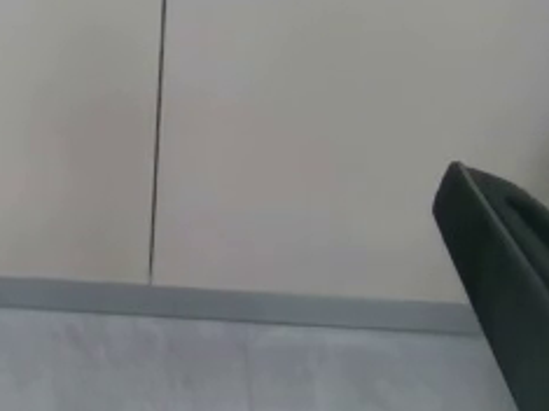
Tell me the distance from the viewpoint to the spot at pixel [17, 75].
approximately 0.678 m
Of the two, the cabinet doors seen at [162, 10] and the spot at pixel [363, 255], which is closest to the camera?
the cabinet doors seen at [162, 10]
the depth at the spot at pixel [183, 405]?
approximately 0.904 m
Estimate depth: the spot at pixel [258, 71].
approximately 0.704 m
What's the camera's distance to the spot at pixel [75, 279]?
approximately 0.865 m
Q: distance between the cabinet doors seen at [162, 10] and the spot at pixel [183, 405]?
approximately 0.477 m
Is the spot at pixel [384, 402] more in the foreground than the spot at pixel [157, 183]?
no
